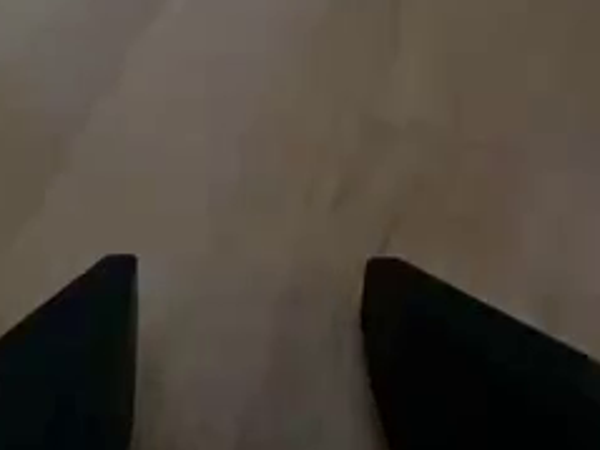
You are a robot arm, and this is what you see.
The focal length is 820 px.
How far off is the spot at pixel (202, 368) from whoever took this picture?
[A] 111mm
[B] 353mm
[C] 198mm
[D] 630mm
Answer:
A
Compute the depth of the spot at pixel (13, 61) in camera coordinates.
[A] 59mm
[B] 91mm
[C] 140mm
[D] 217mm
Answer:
C
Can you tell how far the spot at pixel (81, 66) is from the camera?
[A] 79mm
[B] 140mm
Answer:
B
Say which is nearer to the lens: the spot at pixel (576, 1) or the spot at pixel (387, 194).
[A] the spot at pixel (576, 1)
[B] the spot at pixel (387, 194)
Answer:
B
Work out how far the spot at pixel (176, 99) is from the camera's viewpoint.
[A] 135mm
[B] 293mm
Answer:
A
